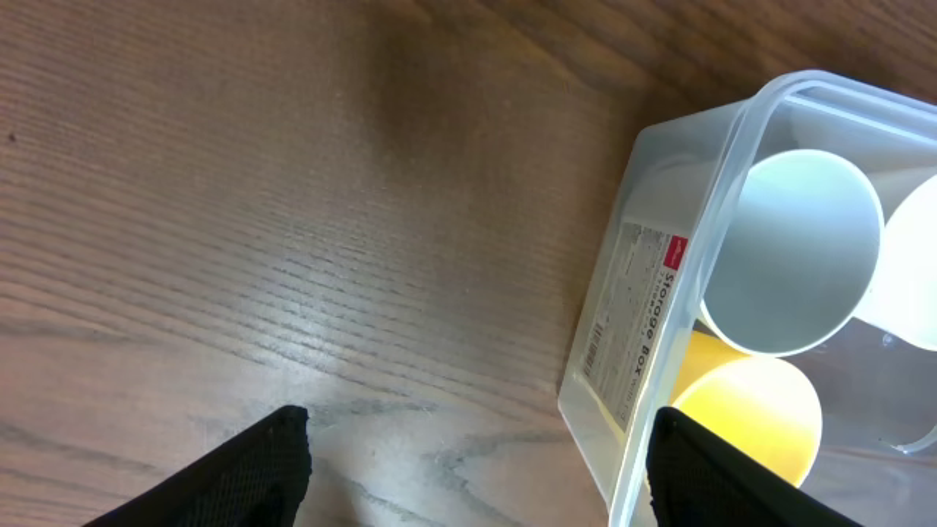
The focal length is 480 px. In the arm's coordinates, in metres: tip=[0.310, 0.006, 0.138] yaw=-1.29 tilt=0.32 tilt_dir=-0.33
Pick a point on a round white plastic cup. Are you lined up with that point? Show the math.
Round white plastic cup: at (798, 253)
Spot straight below the gripper: (415, 273)
Gap right in the picture ≈ 0.161 m
Gap up in the picture ≈ 0.018 m
Picture right, in the arm's axes = (cos(yaw), sin(yaw)) = (cos(-1.29), sin(-1.29)) = (0.277, -0.961)
Picture up, in the arm's axes = (-sin(yaw), cos(yaw)) = (0.961, 0.277)
Move = gap right × picture right + gap up × picture up = 0.161 × (0.277, -0.961) + 0.018 × (0.961, 0.277) = (0.062, -0.150) m
Target = tip + move = (0.310, 0.006) + (0.062, -0.150) = (0.372, -0.144) m
Distance to move = √(0.062² + (-0.150)²) = 0.162 m
Lined up (within 0.02 m)? 0.162 ≥ 0.02, so no
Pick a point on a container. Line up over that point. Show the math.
Container: at (817, 110)
Spot straight below the gripper: (415, 273)
Gap right in the picture ≈ 0.129 m
Gap up in the picture ≈ 0.073 m
Picture right, in the arm's axes = (cos(yaw), sin(yaw)) = (cos(-1.29), sin(-1.29)) = (0.277, -0.961)
Picture up, in the arm's axes = (-sin(yaw), cos(yaw)) = (0.961, 0.277)
Move = gap right × picture right + gap up × picture up = 0.129 × (0.277, -0.961) + 0.073 × (0.961, 0.277) = (0.106, -0.104) m
Target = tip + move = (0.310, 0.006) + (0.106, -0.104) = (0.416, -0.098) m
Distance to move = √(0.106² + (-0.104)²) = 0.148 m
Lined up before the move (within 0.02 m)? 0.148 ≥ 0.02, so no
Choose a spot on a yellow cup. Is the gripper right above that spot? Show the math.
Yellow cup: at (747, 394)
Spot straight below the gripper: (415, 273)
Gap right in the picture ≈ 0.129 m
Gap up in the picture ≈ -0.037 m
Picture right, in the arm's axes = (cos(yaw), sin(yaw)) = (cos(-1.29), sin(-1.29)) = (0.277, -0.961)
Picture up, in the arm's axes = (-sin(yaw), cos(yaw)) = (0.961, 0.277)
Move = gap right × picture right + gap up × picture up = 0.129 × (0.277, -0.961) + (-0.037) × (0.961, 0.277) = (0.000, -0.134) m
Target = tip + move = (0.310, 0.006) + (0.000, -0.134) = (0.310, -0.128) m
Distance to move = √(0.000² + (-0.134)²) = 0.134 m
Lined up (within 0.02 m)? 0.134 ≥ 0.02, so no
